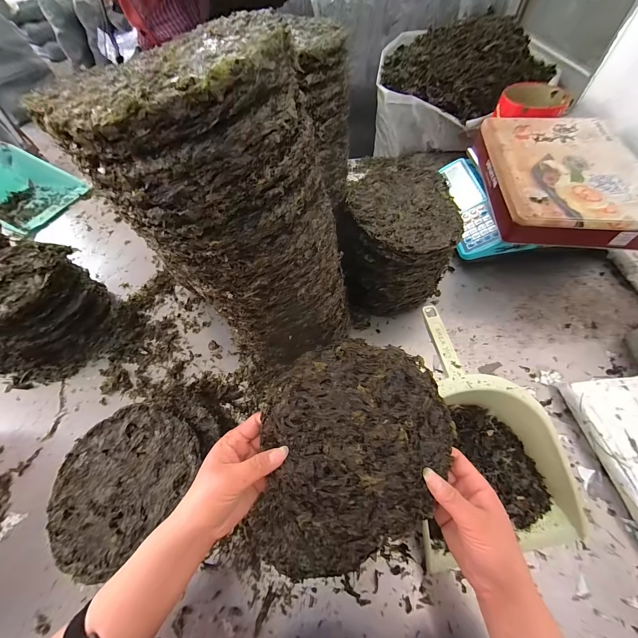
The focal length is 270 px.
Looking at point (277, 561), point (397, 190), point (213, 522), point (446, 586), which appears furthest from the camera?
point (397, 190)

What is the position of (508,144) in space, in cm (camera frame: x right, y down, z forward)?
(43.4, -39.8, 62.3)

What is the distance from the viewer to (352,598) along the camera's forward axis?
354mm

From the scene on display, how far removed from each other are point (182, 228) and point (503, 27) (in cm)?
124.8

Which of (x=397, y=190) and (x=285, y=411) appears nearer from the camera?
(x=285, y=411)

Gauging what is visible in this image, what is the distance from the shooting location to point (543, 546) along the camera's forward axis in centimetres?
37.5

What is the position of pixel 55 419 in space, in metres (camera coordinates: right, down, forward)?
(-0.480, 0.184, 0.498)

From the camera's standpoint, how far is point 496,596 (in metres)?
0.245

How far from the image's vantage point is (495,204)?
60.0 centimetres

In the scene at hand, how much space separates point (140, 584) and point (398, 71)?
4.526ft

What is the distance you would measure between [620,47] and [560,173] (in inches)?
20.92

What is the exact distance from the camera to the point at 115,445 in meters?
0.399

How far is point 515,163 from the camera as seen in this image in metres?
0.585

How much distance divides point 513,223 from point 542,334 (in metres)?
0.237

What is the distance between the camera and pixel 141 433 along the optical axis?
40.8 cm

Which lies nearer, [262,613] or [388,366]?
[388,366]

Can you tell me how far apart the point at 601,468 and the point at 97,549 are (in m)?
0.724

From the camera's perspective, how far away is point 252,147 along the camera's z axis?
200 mm

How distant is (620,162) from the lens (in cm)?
58.7

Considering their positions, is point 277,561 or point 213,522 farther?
point 277,561

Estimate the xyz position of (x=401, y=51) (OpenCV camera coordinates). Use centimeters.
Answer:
(30.1, -97.5, 99.3)

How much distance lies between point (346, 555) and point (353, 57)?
1773 millimetres

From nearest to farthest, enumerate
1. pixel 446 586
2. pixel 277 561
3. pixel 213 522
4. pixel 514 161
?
pixel 213 522
pixel 277 561
pixel 446 586
pixel 514 161
